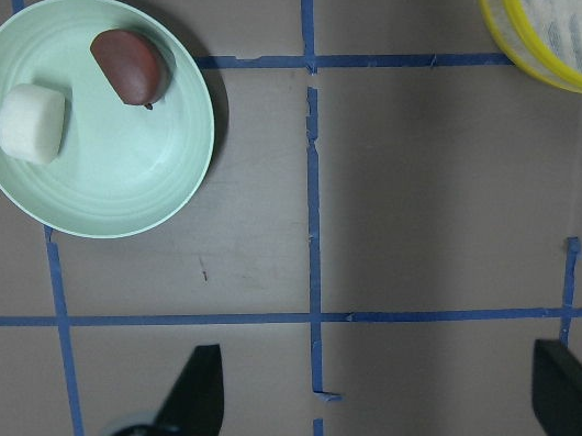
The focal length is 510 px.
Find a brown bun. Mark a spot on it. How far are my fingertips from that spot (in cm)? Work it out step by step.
Where the fingertips would meet: pixel (374, 357), depth ≈ 16.0 cm
Brown bun: pixel (127, 65), depth ≈ 39.2 cm
Forward = object depth − fingertip depth = 39.2 − 16.0 = 23.2 cm
Right of the fingertips ≈ -17.2 cm
Down from the fingertips ≈ -14.2 cm
Distance = √(forward² + right² + down²) = √(23.2² + (-17.2)² + (-14.2)²) = 32.2 cm
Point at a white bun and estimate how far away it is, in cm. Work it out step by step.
Position in the image: (31, 123)
Edge pixels: (23, 162), (39, 85)
Size in pixels = √((39 − 23)² + (162 − 85)²) = 79 px
True size ≈ 6.4 cm
Depth = focal length × true size / size in pixels = 510 × 6.4 / 79 = 41.3 cm
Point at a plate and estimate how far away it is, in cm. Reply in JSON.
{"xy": [146, 185], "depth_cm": 45.0}
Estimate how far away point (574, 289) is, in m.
0.486
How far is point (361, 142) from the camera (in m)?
0.450
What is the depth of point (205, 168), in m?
0.425
